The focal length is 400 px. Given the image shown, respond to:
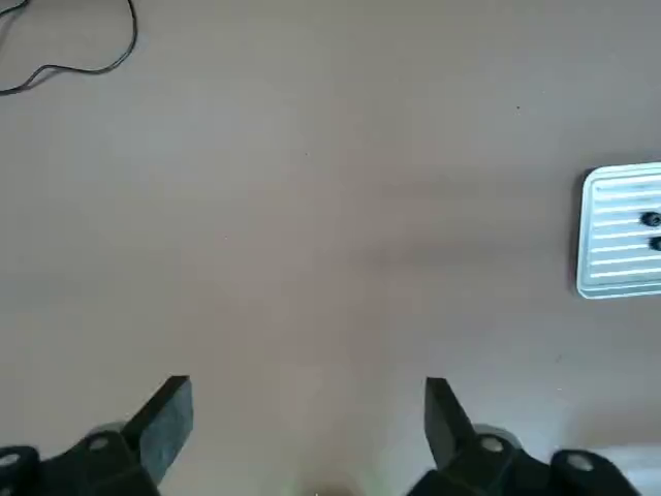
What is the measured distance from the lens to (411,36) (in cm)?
52.6

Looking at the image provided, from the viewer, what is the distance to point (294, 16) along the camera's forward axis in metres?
0.52

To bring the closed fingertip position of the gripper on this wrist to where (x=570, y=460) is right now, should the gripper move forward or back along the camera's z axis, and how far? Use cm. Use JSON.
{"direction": "back", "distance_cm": 6.6}

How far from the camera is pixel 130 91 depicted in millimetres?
536

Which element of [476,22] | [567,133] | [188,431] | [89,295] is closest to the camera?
[188,431]

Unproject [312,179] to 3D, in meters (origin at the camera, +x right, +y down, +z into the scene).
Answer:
(-0.028, -0.105, 0.569)

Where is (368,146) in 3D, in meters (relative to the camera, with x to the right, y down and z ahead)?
(0.050, -0.150, 0.559)

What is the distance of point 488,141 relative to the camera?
0.56 m

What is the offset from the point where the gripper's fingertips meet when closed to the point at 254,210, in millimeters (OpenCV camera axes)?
(-104, -113, 422)

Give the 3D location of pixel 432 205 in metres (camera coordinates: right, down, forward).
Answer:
(0.145, -0.070, 0.581)

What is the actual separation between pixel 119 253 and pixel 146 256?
4.0 cm

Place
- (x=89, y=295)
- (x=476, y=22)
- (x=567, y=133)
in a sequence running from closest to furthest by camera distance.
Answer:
(x=476, y=22) → (x=567, y=133) → (x=89, y=295)

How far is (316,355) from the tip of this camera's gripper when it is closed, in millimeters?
492

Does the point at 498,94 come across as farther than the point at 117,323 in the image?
No

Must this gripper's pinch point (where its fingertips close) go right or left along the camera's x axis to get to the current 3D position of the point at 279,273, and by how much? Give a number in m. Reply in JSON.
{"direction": "left", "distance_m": 0.071}

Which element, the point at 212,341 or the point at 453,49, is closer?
the point at 453,49

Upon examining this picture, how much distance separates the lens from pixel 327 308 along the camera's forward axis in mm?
616

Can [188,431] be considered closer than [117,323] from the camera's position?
Yes

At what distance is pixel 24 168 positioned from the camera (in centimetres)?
55.8

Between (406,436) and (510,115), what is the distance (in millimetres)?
530

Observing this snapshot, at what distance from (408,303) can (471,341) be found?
0.12m

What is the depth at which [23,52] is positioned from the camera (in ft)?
1.72

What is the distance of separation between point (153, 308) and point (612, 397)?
76.1cm

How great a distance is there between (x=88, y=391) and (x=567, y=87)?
854mm

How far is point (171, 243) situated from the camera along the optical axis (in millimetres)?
587

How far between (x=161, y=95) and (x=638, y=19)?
64.1 cm

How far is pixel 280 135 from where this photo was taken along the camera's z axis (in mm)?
554
